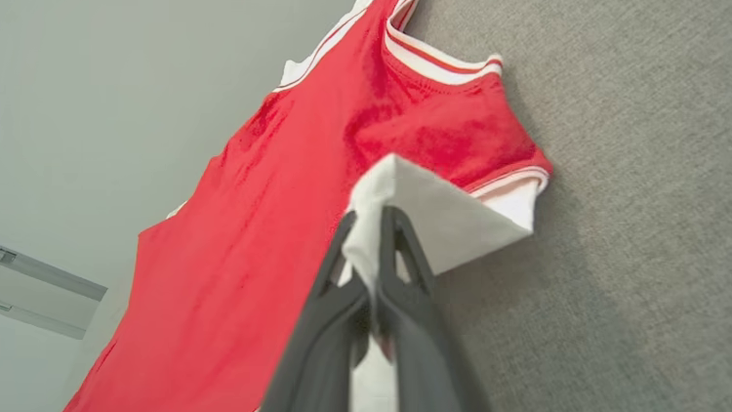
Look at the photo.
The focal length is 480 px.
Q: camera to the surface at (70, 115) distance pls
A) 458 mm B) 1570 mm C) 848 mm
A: C
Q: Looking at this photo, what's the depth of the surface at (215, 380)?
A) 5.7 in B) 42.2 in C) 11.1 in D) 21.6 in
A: C
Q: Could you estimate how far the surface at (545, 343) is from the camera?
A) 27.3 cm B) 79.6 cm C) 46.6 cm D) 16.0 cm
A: D
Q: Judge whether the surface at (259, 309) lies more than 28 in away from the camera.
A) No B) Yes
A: A
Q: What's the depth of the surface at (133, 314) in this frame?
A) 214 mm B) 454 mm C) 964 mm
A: B
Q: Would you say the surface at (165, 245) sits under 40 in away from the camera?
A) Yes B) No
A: A
